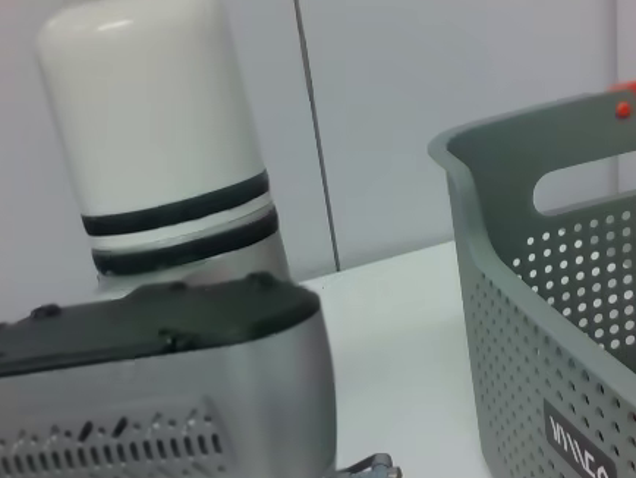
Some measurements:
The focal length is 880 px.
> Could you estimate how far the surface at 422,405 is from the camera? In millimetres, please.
582mm.
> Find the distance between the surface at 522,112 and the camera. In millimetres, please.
491mm.
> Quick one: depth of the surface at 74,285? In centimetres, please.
76.2cm.
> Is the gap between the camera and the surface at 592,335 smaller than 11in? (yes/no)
No.
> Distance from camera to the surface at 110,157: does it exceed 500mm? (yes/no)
No.
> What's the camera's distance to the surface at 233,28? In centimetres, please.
71.4cm.
